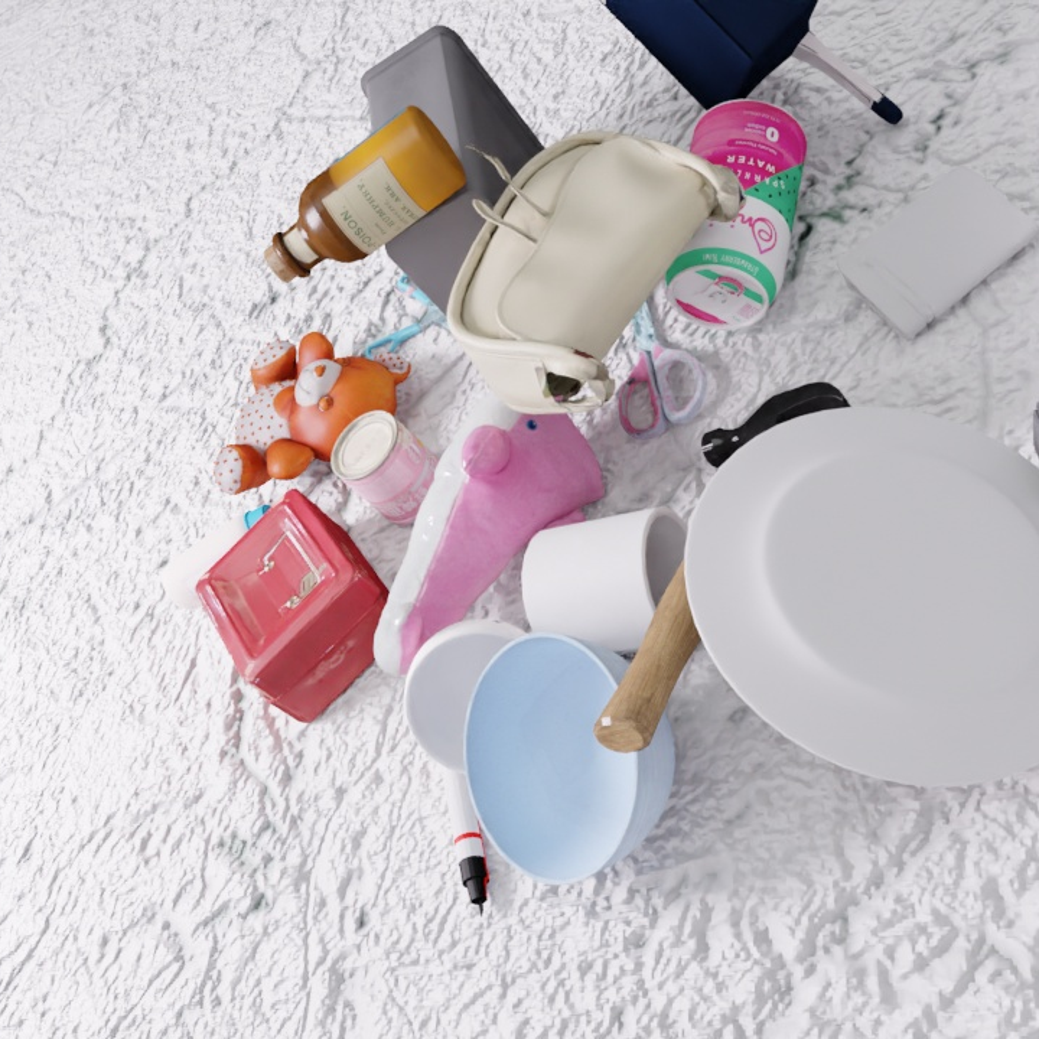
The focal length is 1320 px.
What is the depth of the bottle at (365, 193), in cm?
96.5
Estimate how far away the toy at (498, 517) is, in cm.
96.7
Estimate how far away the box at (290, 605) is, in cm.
105.6
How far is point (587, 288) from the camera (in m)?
0.84
